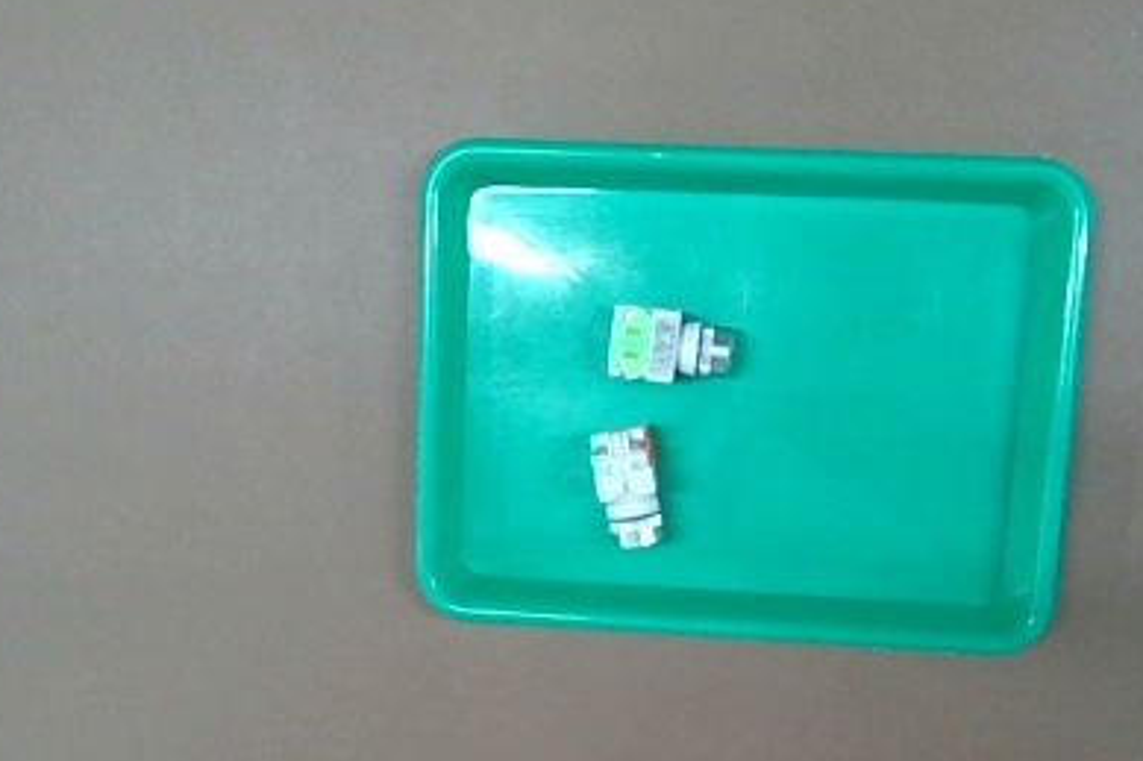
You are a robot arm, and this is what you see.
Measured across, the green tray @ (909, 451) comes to 33.9 cm.
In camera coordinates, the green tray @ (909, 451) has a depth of 60.9 cm.
